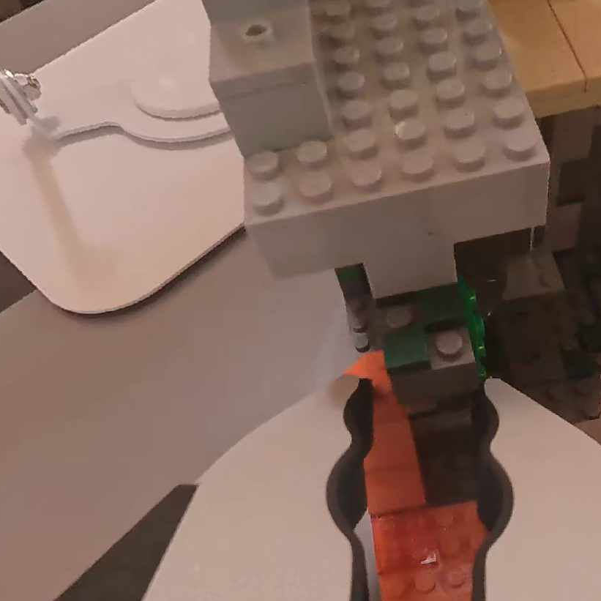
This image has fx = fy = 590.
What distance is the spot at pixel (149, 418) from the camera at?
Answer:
roughly 203 mm
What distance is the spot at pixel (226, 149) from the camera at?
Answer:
roughly 277 mm
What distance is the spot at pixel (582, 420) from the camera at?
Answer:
roughly 153 mm
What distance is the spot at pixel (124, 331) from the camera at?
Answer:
roughly 232 mm
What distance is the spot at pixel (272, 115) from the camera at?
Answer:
roughly 104 mm
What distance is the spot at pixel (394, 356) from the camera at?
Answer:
roughly 104 mm
